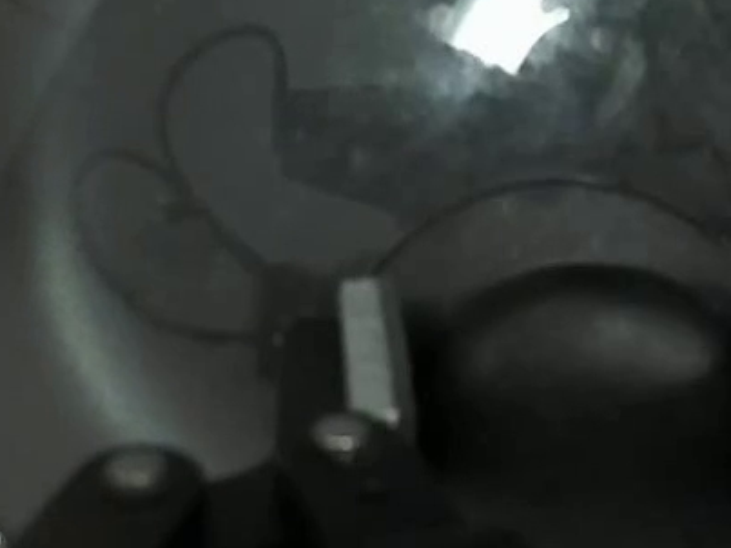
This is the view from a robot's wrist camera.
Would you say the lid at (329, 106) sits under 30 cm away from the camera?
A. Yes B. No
A
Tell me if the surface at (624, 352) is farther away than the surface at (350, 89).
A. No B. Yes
A
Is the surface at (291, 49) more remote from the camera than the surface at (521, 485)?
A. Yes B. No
A
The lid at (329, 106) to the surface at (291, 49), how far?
1.0 cm
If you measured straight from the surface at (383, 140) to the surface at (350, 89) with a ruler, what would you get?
0.9 cm
